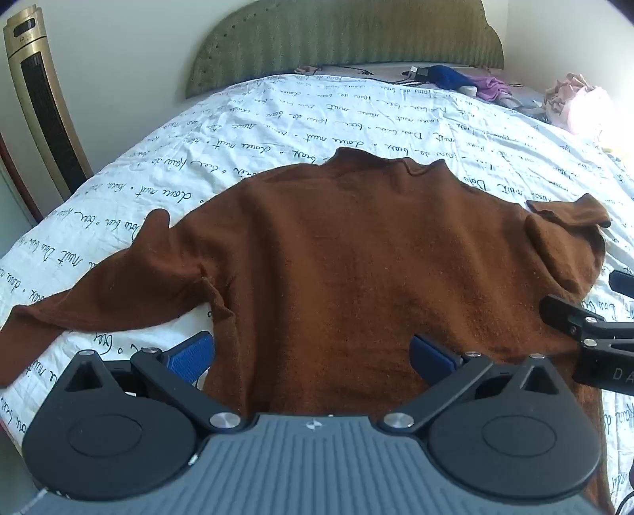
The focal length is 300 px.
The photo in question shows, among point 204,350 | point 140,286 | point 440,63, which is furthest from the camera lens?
point 440,63

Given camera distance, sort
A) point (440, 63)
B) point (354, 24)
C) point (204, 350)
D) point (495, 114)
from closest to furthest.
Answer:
point (204, 350) < point (495, 114) < point (354, 24) < point (440, 63)

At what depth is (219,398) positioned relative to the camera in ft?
0.59

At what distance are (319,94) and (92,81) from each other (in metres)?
0.80

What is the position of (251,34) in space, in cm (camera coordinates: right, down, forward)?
(-21.7, -82.1, 80.0)

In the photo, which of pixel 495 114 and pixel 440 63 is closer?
pixel 495 114

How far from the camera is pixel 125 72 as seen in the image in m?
0.70

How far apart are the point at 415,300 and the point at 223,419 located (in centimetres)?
20.0

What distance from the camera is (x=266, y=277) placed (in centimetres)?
24.1

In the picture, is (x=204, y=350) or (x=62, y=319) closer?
(x=204, y=350)

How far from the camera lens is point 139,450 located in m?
0.04

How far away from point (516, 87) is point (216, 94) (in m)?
1.54

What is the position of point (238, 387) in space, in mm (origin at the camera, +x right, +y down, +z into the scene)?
(-49, 82, 181)

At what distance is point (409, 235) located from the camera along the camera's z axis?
28.7cm

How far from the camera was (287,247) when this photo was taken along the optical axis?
264mm

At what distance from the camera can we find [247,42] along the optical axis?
0.82 metres

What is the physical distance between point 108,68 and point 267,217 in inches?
37.50

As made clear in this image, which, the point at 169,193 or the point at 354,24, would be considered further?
the point at 354,24

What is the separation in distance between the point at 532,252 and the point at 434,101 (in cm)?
45.4

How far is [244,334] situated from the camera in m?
0.21

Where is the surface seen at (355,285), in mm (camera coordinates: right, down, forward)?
(36, 18, 245)

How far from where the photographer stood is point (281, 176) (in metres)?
0.35

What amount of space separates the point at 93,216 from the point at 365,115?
0.49 m
